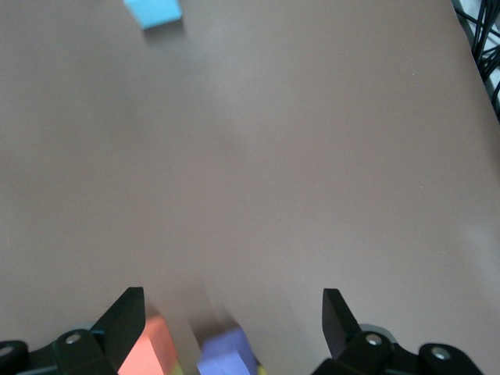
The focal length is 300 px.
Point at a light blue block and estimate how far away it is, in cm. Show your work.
Location: (151, 13)
Edges: (132, 14), (181, 14)
Size in pixels = 181 - 132 = 49 px
Real size: about 6.7 cm
Depth = focal length * real size / size in pixels = 300 * 6.7 / 49 = 41.0 cm
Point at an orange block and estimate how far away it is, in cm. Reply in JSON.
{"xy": [153, 355], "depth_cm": 38.3}
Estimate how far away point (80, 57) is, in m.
0.44
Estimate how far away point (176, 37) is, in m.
0.43
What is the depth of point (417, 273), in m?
0.43
